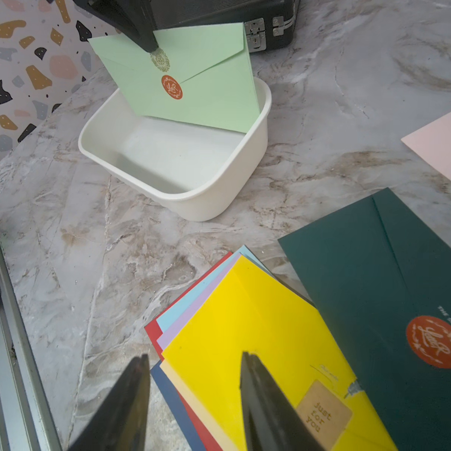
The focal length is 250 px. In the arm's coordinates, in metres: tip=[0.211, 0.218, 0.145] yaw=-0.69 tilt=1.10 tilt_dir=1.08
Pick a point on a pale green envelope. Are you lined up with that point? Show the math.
Pale green envelope: pixel (203, 89)
Spot straight below the gripper: (255, 388)
Error right in the picture ≈ -0.010 m
Error up in the picture ≈ 0.246 m
Picture right, in the arm's axes = (cos(yaw), sin(yaw)) = (cos(-0.69), sin(-0.69)) = (0.771, -0.637)
Picture up, in the arm's axes = (-sin(yaw), cos(yaw)) = (0.637, 0.771)
Move = error right · picture right + error up · picture up = -0.010 · (0.771, -0.637) + 0.246 · (0.637, 0.771) = (0.149, 0.196) m
Target = tip + move = (0.211, 0.218) + (0.149, 0.196) = (0.360, 0.414) m
Distance to move = √(0.149² + 0.196²) = 0.246 m
Lined up (within 0.02 m)? 0.246 ≥ 0.02, so no
